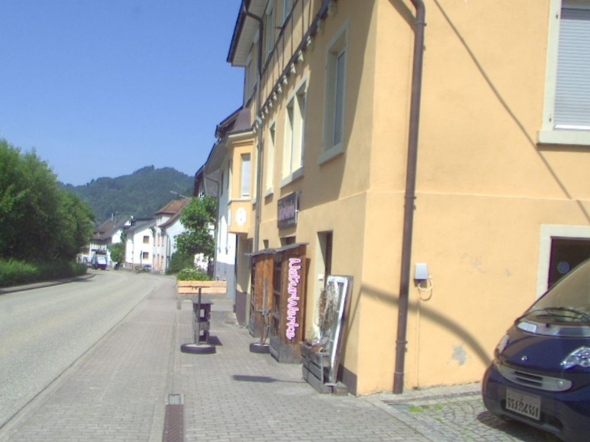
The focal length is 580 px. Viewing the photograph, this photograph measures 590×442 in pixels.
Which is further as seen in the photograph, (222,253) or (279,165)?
(222,253)

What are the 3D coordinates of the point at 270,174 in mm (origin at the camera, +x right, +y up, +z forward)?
(-678, 1157, 15295)

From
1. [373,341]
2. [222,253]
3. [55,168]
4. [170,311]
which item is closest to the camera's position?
[373,341]

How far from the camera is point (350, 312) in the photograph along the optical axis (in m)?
7.31

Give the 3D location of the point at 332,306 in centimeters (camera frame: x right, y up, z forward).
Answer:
(45, -105, 750)

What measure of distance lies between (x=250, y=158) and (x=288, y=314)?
10072mm

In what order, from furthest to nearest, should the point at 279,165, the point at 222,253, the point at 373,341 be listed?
the point at 222,253 > the point at 279,165 > the point at 373,341

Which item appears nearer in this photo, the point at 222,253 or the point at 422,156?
the point at 422,156

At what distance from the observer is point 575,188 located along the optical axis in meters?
7.62

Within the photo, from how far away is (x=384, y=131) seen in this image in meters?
7.18

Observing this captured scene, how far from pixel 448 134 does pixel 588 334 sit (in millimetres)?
3118

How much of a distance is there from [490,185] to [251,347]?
5712 mm

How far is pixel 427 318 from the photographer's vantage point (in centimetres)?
716

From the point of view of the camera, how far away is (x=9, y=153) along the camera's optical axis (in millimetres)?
38116

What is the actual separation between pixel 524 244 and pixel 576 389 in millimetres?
3005

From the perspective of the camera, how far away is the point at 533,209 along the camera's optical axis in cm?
745

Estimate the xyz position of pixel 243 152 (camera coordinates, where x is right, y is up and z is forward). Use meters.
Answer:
(-1.68, 2.09, 18.86)

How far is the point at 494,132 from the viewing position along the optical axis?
7.46 meters

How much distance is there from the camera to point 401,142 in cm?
721

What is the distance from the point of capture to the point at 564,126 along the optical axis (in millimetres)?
7795

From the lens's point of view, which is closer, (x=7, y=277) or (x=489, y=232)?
(x=489, y=232)

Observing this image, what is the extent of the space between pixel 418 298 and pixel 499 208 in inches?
54.0

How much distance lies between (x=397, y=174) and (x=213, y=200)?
35.6 meters
